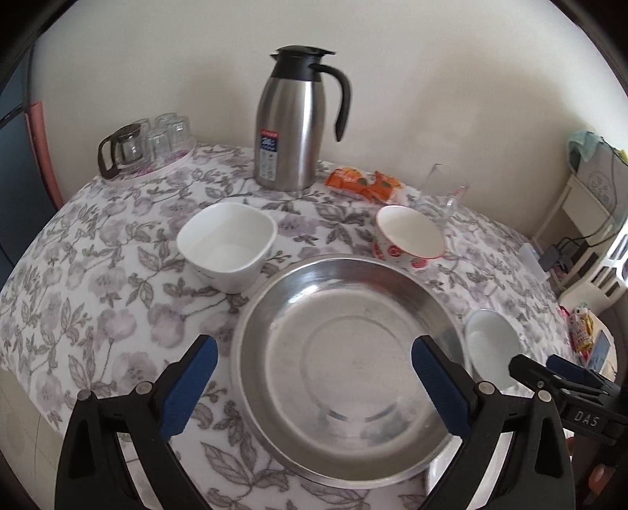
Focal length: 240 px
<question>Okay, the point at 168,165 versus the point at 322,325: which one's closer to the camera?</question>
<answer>point at 322,325</answer>
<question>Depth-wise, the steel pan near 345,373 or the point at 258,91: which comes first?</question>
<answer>steel pan near 345,373</answer>
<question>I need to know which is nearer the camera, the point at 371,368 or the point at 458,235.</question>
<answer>point at 371,368</answer>
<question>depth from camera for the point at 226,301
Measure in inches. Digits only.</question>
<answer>10.9</answer>
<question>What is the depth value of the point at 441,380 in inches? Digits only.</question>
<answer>3.0</answer>
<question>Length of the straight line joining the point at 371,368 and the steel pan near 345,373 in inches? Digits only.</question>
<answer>1.1</answer>
